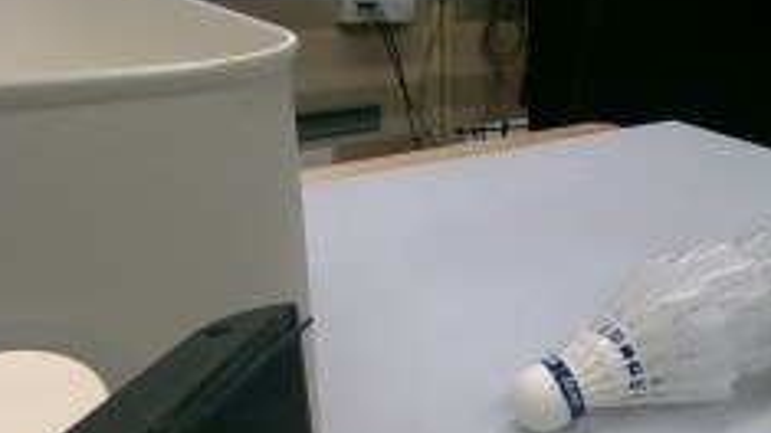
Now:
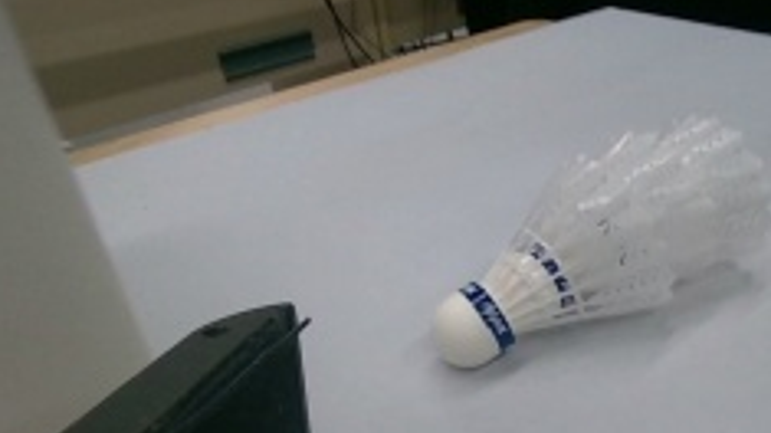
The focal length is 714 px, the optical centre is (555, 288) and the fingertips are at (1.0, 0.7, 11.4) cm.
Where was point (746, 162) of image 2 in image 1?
out of view
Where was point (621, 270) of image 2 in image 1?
[690, 363]
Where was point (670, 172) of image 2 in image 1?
[742, 279]
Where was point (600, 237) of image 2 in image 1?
[675, 330]
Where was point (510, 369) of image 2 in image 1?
out of view
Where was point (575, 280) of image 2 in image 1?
[647, 366]
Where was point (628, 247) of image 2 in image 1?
[699, 343]
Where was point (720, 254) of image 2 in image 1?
out of view
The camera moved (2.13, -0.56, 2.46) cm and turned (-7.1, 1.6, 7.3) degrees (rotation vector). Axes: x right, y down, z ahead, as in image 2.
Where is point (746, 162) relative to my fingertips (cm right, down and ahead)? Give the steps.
In image 1: out of view, so can't triangulate
Depth by eye: about 26.6 cm
Right of the camera = (x - centre x) * depth / focal length = (746 - 555) * 26.6 / 714 = 7.1 cm
Down from the camera = (y - centre y) * depth / focal length = (162 - 288) * 26.6 / 714 = -4.7 cm
Offset = (right, down, depth) - fingertips = (7.1, -4.7, 26.6) - (1.0, 0.7, 11.4) = (6.1, -5.4, 15.2) cm
Is that point where the fingertips would close? no
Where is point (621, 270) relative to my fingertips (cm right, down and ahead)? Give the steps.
In image 1: (690, 363)
Lens distortion: small
With the camera's turn undone = (690, 363) rotated by (7.1, -1.6, -7.3) degrees = (672, 258)
Parallax in x = 672 - 621 = 51 px
Pixels from centre = 672 - 555 = 117 px
Depth = (focal length * move right - pixels from centre * move ahead) / parallax = (714 * 2.13 - 117 * 2.46) / 51 = (1520.82 - 287.82) / 51 = 1233 / 51 = 24.2 cm
Right of the camera = (x - centre x) * depth / focal length = (621 - 555) * 24.2 / 714 = 2.2 cm
Down from the camera = (y - centre y) * depth / focal length = (270 - 288) * 24.2 / 714 = -0.6 cm
Offset = (right, down, depth) - fingertips = (2.2, -0.6, 24.2) - (1.0, 0.7, 11.4) = (1.2, -1.3, 12.8) cm
Is that point where the fingertips would close? no
